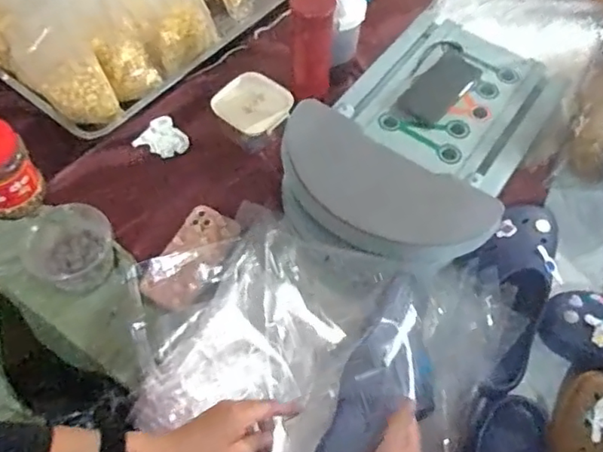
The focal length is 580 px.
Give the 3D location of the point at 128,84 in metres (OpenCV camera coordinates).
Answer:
(-0.275, -0.225, 0.934)

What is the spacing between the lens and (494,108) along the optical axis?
92.0cm

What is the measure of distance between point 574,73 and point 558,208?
240 millimetres

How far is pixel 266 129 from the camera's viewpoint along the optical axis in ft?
2.96

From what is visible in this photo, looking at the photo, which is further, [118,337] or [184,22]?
[184,22]

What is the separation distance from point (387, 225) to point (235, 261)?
0.21 m

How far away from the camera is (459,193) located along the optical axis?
0.78 meters

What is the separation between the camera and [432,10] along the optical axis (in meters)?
1.02

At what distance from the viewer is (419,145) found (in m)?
0.88

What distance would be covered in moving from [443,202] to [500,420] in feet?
0.94

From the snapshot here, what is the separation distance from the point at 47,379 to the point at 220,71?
567mm

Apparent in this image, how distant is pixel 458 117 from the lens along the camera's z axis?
35.66 inches

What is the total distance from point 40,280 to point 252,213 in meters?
0.31

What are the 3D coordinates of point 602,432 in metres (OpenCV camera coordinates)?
(0.351, 0.240, 0.669)

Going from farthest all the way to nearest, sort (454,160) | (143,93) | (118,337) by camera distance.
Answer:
1. (143,93)
2. (454,160)
3. (118,337)

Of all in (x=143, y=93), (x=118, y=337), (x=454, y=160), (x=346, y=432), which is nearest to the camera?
(x=346, y=432)

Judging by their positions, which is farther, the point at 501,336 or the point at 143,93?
the point at 143,93

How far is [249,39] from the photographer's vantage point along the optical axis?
1.05 metres

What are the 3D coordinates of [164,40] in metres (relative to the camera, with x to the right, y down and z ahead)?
(-0.224, -0.305, 0.958)

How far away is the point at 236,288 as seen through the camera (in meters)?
0.76

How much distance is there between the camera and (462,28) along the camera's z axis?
1.00 m

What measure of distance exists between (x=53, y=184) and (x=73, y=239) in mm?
118

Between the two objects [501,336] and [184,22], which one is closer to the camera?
[501,336]
